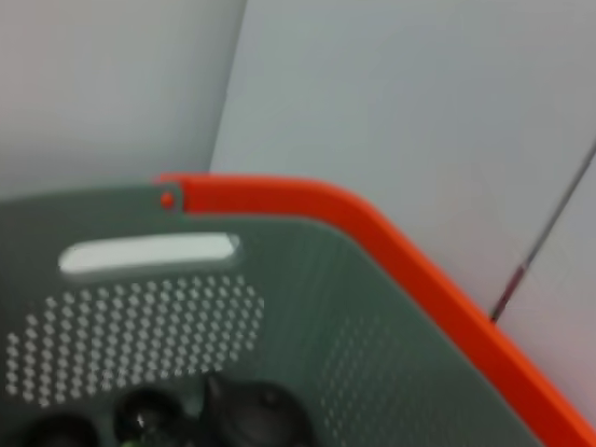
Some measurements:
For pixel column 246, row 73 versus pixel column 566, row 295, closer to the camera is pixel column 566, row 295.
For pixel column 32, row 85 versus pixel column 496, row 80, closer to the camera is pixel column 496, row 80.
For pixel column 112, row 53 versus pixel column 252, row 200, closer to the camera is pixel column 252, row 200.
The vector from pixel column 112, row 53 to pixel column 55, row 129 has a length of 9.8cm.
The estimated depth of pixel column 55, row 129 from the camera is 65.3cm.
